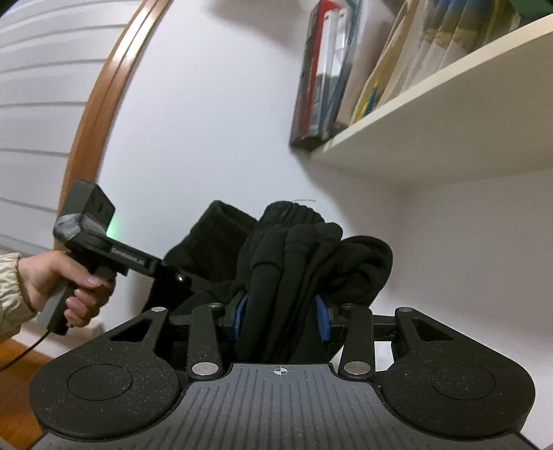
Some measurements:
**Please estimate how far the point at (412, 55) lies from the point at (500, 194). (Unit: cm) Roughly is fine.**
Around 24 centimetres, point to point.

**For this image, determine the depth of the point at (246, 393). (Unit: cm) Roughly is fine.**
I'd estimate 5 centimetres.

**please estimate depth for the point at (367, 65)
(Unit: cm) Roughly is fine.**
Looks like 32 centimetres.

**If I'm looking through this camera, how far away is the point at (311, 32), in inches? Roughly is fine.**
That's 16 inches.

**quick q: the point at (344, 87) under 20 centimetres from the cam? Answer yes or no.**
No.

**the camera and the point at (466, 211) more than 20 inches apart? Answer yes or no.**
No.

